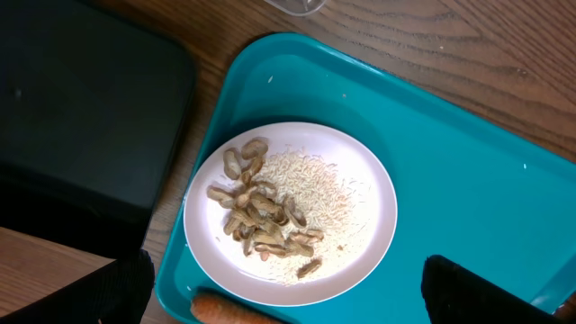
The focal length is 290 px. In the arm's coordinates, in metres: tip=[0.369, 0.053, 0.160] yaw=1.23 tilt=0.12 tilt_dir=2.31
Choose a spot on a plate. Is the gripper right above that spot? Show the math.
Plate: pixel (320, 140)
Going straight down, the gripper lands at: (277, 137)
Error right in the image: about 0.036 m
Error up in the image: about -0.003 m
Image right, in the arm's axes = (cos(yaw), sin(yaw)) = (cos(1.23), sin(1.23)) = (0.334, 0.942)
Image up, in the arm's axes = (-sin(yaw), cos(yaw)) = (-0.942, 0.334)
Move = error right * image right + error up * image up = 0.036 * (0.334, 0.942) + (-0.003) * (-0.942, 0.334) = (0.015, 0.033) m
New position = tip + move = (0.369, 0.053) + (0.015, 0.033) = (0.384, 0.086) m
Length of the move = sqrt(0.015^2 + 0.033^2) = 0.036 m
Lined up (within 0.02 m)? 0.036 >= 0.02, so no
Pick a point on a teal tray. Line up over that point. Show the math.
Teal tray: pixel (484, 185)
Going straight down, the gripper lands at: (277, 137)
Error right in the image: about 0.196 m
Error up in the image: about -0.049 m
Image right, in the arm's axes = (cos(yaw), sin(yaw)) = (cos(1.23), sin(1.23)) = (0.334, 0.942)
Image up, in the arm's axes = (-sin(yaw), cos(yaw)) = (-0.942, 0.334)
Move = error right * image right + error up * image up = 0.196 * (0.334, 0.942) + (-0.049) * (-0.942, 0.334) = (0.112, 0.168) m
New position = tip + move = (0.369, 0.053) + (0.112, 0.168) = (0.481, 0.221) m
Length of the move = sqrt(0.112^2 + 0.168^2) = 0.202 m
Lined up before moving (within 0.02 m)? 0.202 >= 0.02, so no
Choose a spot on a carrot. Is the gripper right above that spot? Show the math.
Carrot: pixel (214, 310)
Going straight down, the gripper lands at: (277, 137)
Error right in the image: about -0.065 m
Error up in the image: about -0.177 m
Image right, in the arm's axes = (cos(yaw), sin(yaw)) = (cos(1.23), sin(1.23)) = (0.334, 0.942)
Image up, in the arm's axes = (-sin(yaw), cos(yaw)) = (-0.942, 0.334)
Move = error right * image right + error up * image up = -0.065 * (0.334, 0.942) + (-0.177) * (-0.942, 0.334) = (0.145, -0.120) m
New position = tip + move = (0.369, 0.053) + (0.145, -0.120) = (0.514, -0.067) m
Length of the move = sqrt(0.145^2 + (-0.120)^2) = 0.188 m
Lined up (within 0.02 m)? 0.188 >= 0.02, so no
